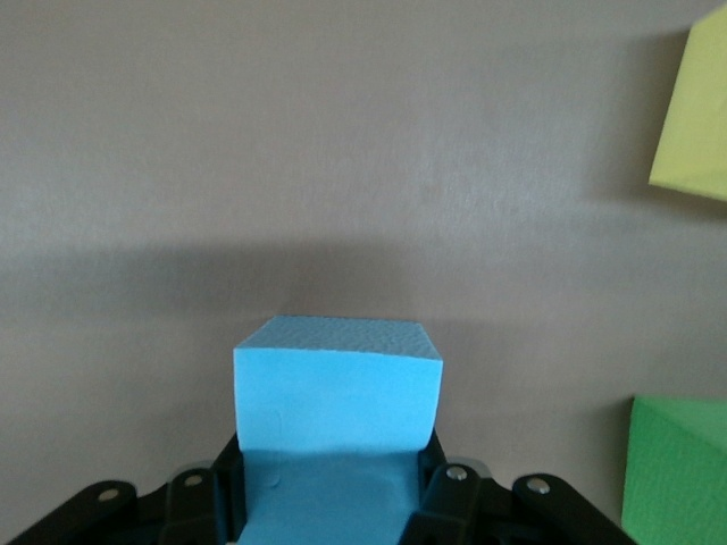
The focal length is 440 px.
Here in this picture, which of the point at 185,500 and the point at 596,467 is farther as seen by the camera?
the point at 596,467

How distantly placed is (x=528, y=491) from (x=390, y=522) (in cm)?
4.1

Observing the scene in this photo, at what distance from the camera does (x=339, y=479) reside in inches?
4.81

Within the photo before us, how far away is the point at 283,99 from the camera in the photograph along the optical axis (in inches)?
6.72

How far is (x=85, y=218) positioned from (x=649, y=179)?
0.743 ft

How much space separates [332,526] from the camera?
4.84 inches

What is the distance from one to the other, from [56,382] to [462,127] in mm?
196

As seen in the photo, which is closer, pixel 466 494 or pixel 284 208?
pixel 466 494

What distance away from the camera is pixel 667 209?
0.176m

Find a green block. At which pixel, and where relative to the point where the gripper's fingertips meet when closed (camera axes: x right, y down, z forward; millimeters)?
(676, 470), offset (126, 13, -2)

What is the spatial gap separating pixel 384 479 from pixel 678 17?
0.655 ft

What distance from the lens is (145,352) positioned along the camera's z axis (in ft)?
0.591

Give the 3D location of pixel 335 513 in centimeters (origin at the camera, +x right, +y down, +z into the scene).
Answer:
(-0.9, 6.7, 12.3)

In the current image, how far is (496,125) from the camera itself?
172 millimetres

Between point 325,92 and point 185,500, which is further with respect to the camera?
point 325,92

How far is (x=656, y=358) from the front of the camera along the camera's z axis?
182 mm

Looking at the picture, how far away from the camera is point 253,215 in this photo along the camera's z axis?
17.5 cm

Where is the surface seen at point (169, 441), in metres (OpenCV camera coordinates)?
(-0.083, 0.070, 0.184)
